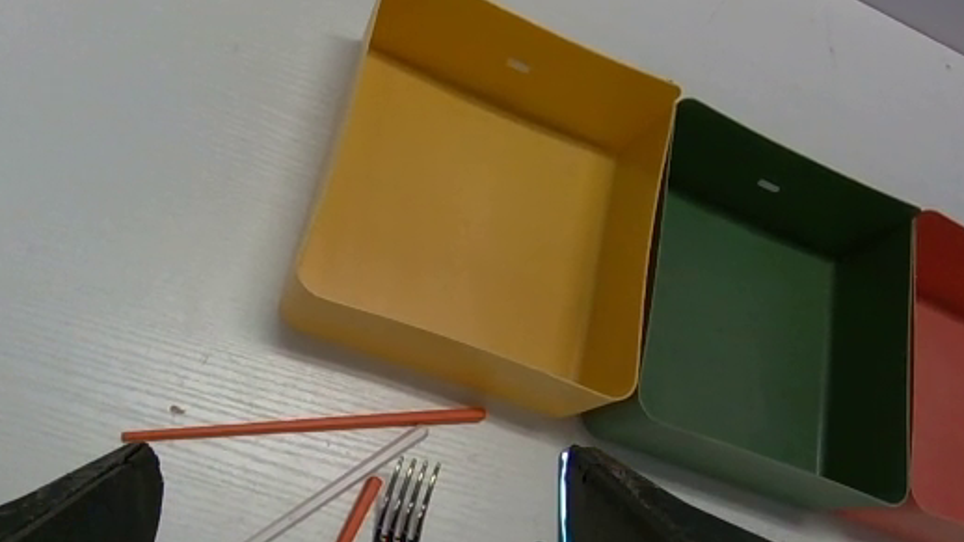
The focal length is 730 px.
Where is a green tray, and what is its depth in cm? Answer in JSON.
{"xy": [775, 373], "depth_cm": 47.7}
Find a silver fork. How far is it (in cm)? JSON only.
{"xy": [406, 498], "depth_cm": 38.2}
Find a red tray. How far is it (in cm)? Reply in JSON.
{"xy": [955, 382], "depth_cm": 52.6}
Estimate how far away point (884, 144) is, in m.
0.568
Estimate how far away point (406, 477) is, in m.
0.382
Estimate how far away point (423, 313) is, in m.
0.409
